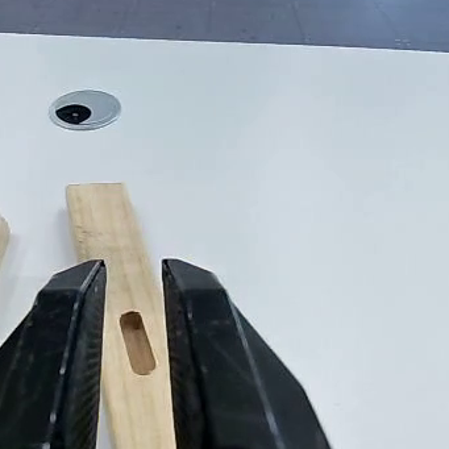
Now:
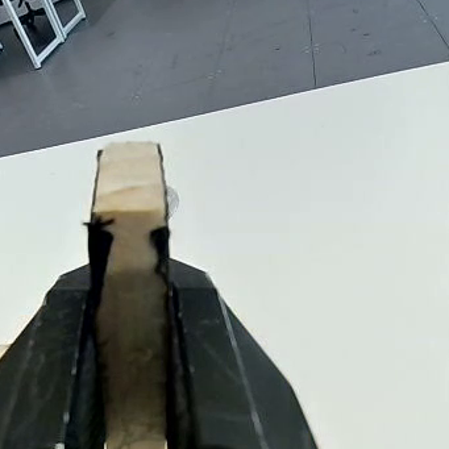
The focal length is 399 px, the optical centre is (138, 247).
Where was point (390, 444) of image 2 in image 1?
[287, 297]
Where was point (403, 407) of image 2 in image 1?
[297, 275]
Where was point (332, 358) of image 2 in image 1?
[247, 241]
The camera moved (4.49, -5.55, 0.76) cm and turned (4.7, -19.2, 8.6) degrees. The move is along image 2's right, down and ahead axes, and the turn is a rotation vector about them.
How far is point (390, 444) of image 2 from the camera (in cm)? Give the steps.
In image 1: (287, 297)
Lens distortion: small
Without the rotation = (287, 297) rotated by (-4.7, 19.2, -8.6) degrees = (483, 306)
Disparity in y = 306 − 444 = -138 px
Pixels from centre = 306 − 247 = 59 px
Depth = (focal length × move down − pixels from centre × move ahead) ÷ disparity = (399 × (-5.55) − 59 × 0.76) ÷ (-138) = (-2214.45 − 44.84) ÷ (-138) = -2259.29 ÷ (-138) = 16.4 cm
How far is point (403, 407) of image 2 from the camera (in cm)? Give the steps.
In image 1: (297, 275)
Lens distortion: small
Without the rotation = (297, 275) rotated by (-4.7, 19.2, -8.6) degrees = (492, 277)
Disparity in y = 277 − 407 = -130 px
Pixels from centre = 277 − 247 = 30 px
Depth = (focal length × move down − pixels from centre × move ahead) ÷ disparity = (399 × (-5.55) − 30 × 0.76) ÷ (-130) = (-2214.45 − 22.8) ÷ (-130) = -2237.25 ÷ (-130) = 17.2 cm
